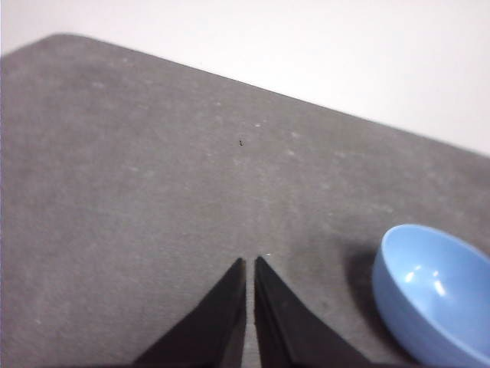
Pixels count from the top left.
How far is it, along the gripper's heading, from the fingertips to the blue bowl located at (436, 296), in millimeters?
157

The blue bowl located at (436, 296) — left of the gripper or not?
Nope.

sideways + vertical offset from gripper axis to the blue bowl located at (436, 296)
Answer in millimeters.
right 167, down 135

